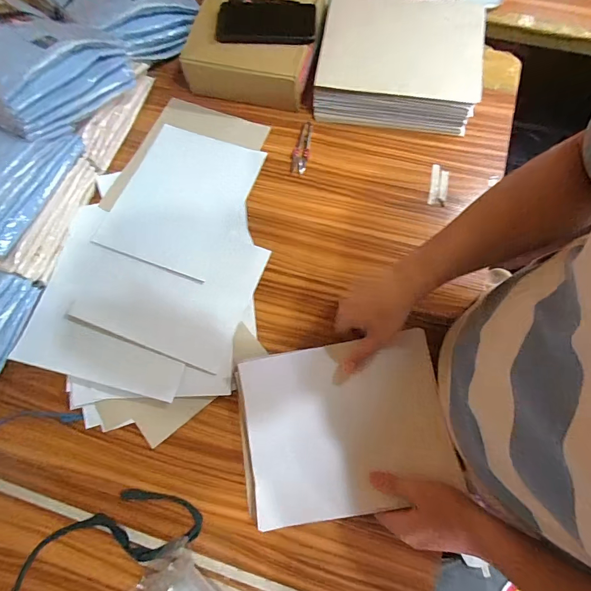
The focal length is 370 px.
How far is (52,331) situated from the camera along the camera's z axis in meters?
0.54

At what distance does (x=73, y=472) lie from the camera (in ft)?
1.65

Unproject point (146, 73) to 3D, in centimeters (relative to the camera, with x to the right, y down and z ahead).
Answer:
(-26.7, -39.9, 65.8)

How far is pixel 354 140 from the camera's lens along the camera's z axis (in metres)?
0.64

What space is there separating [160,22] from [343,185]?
1.372 feet

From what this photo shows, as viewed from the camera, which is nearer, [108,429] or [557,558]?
[557,558]

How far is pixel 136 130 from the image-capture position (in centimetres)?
65.7

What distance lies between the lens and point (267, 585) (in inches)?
18.02

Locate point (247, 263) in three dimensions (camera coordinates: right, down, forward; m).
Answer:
(-0.075, -0.051, 0.572)

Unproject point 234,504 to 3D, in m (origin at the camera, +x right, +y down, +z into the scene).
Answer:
(-0.081, 0.277, 0.486)

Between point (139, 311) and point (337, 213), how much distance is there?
34.6 centimetres

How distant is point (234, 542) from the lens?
1.550 ft

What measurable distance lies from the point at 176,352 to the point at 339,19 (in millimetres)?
609

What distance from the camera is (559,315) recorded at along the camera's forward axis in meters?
0.31

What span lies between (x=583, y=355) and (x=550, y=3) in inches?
31.90

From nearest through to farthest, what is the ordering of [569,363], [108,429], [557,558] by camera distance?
[569,363]
[557,558]
[108,429]

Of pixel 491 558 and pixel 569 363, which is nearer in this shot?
pixel 569 363

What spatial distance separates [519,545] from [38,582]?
0.57 metres

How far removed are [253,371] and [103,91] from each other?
18.80 inches

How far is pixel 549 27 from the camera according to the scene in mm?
699

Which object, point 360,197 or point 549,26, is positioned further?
point 549,26

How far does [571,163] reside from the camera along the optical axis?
1.228ft

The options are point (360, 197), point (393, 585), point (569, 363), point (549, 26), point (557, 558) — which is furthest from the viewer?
point (549, 26)
